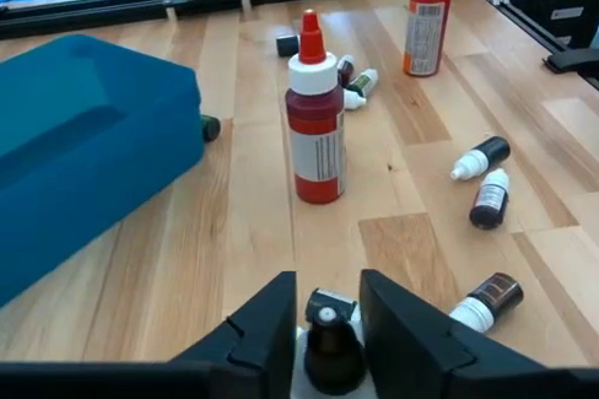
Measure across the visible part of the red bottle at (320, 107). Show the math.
True span ≈ 3.4 cm
Edge pixels: (285, 107), (344, 107)
Apparent span = 344 - 285 = 59 px
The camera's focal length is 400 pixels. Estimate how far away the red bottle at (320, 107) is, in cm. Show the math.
Distance = focal length * true span / apparent span = 400 * 3.4 / 59 = 23.1 cm
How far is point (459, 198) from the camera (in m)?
0.27
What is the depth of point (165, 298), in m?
0.23
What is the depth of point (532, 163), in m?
0.28
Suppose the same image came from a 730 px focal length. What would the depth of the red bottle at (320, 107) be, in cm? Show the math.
Distance = focal length * true span / apparent span = 730 * 3.4 / 59 = 42.1 cm
